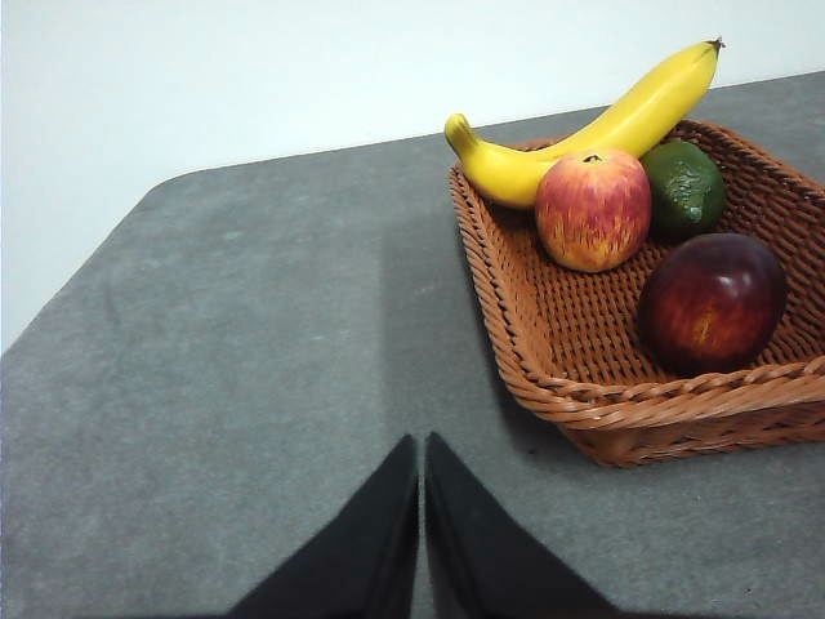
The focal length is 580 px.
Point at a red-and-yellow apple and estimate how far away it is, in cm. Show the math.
Pixel: (594, 194)
Opposite edges: (592, 148), (592, 271)
Size in pixels = 271 - 148 = 123 px
Real size ≈ 7.5 cm
Distance from the camera = focal length * real size / size in pixels = 580 * 7.5 / 123 = 35.4 cm
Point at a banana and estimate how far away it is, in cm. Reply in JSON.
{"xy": [649, 110], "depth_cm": 39.7}
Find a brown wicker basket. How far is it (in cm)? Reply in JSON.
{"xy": [571, 361], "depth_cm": 30.8}
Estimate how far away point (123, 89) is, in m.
0.649
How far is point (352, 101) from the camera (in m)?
0.679
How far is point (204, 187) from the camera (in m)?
0.663
